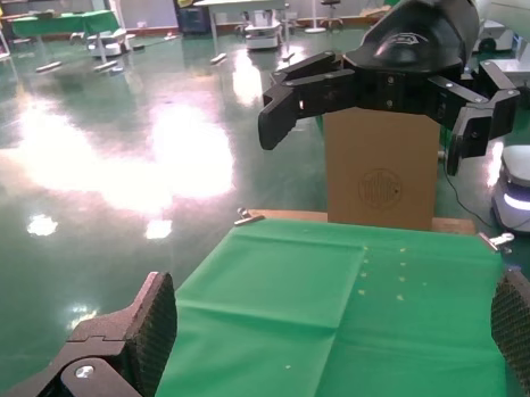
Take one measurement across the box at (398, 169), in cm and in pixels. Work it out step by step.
Physical size ≈ 36.4 cm
Opposite edges: (327, 164), (437, 173)
Size in pixels = √((437 − 327)² + (173 − 164)²) = 110 px
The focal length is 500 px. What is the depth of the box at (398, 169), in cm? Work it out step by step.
Distance from the camera = focal length × physical size / size in pixels = 500 × 36.4 / 110 = 165.5 cm
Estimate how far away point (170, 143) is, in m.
3.266
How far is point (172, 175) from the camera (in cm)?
287.6
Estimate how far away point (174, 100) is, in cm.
401.6
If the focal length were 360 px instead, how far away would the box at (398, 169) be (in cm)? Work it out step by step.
Distance from the camera = focal length × physical size / size in pixels = 360 × 36.4 / 110 = 119.1 cm
